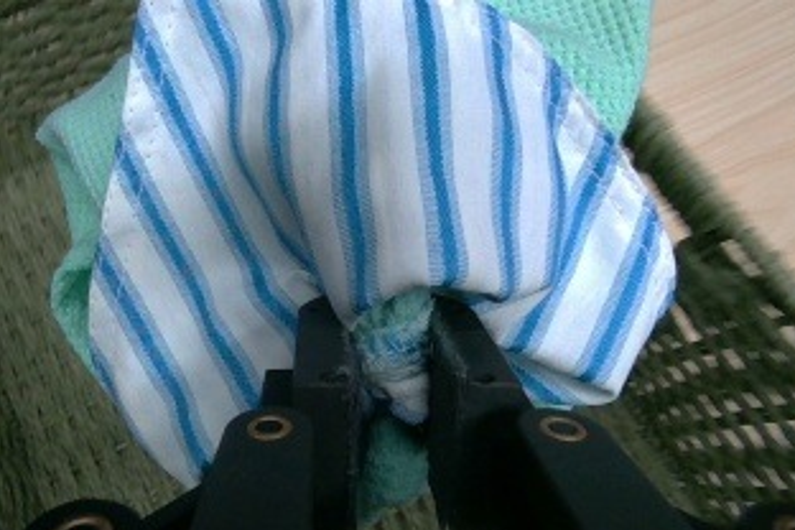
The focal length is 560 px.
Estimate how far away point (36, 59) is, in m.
0.28
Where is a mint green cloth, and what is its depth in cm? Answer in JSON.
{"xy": [589, 31], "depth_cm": 10.8}
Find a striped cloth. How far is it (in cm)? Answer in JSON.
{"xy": [368, 156], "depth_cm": 8.5}
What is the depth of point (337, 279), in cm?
9.1
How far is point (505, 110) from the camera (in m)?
0.09
